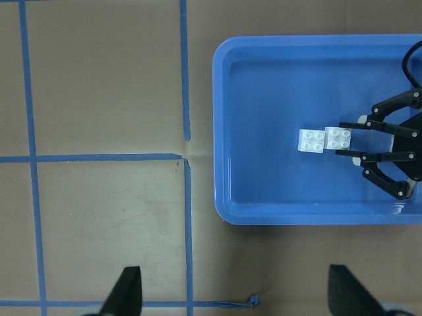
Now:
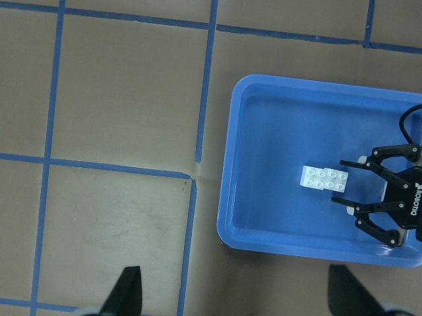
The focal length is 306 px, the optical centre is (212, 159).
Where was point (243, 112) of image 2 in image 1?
[228, 81]
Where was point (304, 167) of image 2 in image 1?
[300, 131]
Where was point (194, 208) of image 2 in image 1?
[190, 188]
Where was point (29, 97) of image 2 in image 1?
[4, 96]
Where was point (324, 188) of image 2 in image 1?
[326, 149]
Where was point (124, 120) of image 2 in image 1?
[104, 106]
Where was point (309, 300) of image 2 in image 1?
[322, 268]
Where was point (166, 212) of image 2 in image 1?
[162, 196]
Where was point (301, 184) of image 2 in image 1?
[299, 149]
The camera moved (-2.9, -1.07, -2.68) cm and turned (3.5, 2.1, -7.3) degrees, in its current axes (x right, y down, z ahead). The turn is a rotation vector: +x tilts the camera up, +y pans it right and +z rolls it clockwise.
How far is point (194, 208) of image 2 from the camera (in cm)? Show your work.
In image 1: (190, 188)
Lens distortion: small
Corrected for the turn = (190, 188) rotated by (-3.5, -2.1, 7.3) degrees = (174, 203)
Shift in x = 174 - 194 = -20 px
Pixels from centre = 174 - 212 = -38 px
Depth = (focal length · move right - pixels from centre · move ahead) / shift = (306 · (-2.9) - (-38) · (-2.68)) / (-20) = (-887.4 - 101.84) / (-20) = -989.24 / (-20) = 49.5 cm
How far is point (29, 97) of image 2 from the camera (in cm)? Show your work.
In image 1: (4, 96)
Lens distortion: small
Corrected for the turn = (4, 96) rotated by (-3.5, -2.1, 7.3) degrees = (-1, 87)
Shift in x = -1 - 29 = -30 px
Pixels from centre = -1 - 212 = -213 px
Depth = (focal length · move right - pixels from centre · move ahead) / shift = (306 · (-2.9) - (-213) · (-2.68)) / (-30) = (-887.4 - 570.84) / (-30) = -1458.24 / (-30) = 48.6 cm
